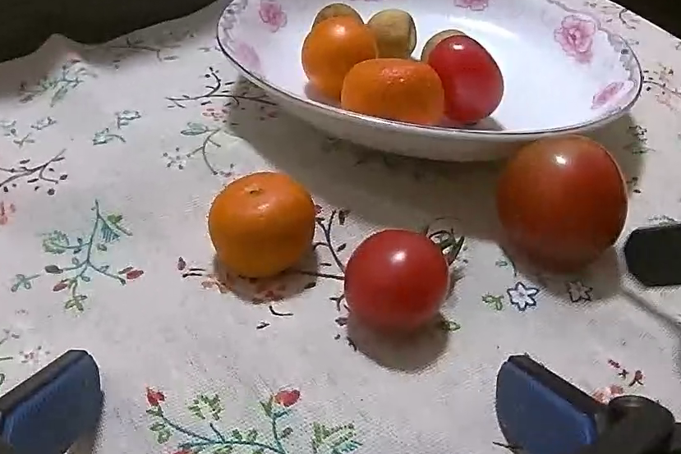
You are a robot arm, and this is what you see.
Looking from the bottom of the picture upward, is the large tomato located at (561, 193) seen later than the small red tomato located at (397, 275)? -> Yes
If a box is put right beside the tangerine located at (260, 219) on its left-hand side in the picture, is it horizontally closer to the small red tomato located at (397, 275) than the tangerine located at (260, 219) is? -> No
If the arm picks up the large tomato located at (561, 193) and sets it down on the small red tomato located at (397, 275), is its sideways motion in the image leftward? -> Yes
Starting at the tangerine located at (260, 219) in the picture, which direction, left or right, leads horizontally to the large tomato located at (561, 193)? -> Right
